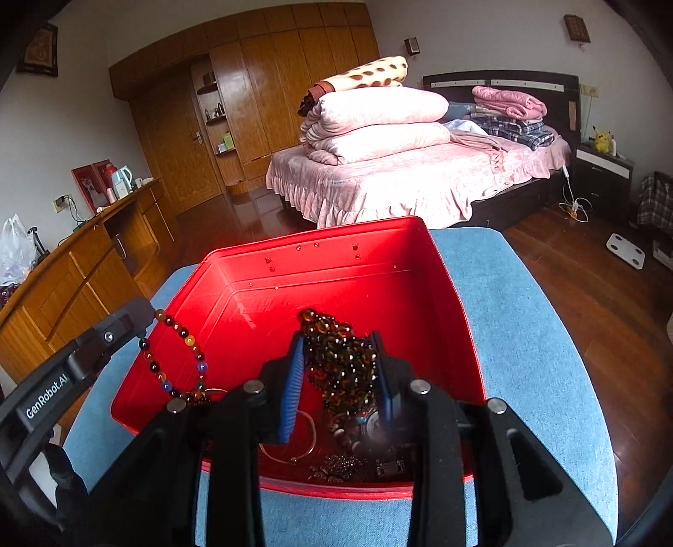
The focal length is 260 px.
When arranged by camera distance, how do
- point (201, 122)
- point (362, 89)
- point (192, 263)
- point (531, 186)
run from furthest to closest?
1. point (201, 122)
2. point (192, 263)
3. point (531, 186)
4. point (362, 89)

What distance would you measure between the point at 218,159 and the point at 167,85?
5.004ft

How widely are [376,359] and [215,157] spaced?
3.699m

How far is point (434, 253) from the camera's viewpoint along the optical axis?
19.5cm

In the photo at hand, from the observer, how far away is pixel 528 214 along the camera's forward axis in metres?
1.228

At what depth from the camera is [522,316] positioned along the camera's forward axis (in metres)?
0.199

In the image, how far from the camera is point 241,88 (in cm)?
240.4

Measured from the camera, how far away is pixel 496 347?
18.3 cm

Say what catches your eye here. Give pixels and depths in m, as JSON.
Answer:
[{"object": "red box", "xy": [261, 303], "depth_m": 0.299}]

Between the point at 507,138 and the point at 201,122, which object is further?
the point at 201,122

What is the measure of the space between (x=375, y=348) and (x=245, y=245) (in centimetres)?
22.6

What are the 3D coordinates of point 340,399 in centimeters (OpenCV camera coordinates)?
(0.1, 5.1, 9.9)

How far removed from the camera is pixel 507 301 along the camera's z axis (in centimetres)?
21.9

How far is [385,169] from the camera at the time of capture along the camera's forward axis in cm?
85.9

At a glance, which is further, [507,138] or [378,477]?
[507,138]

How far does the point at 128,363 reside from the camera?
255 mm

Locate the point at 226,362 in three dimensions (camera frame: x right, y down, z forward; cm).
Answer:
(-11.1, 8.6, 23.3)

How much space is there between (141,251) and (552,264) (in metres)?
2.484
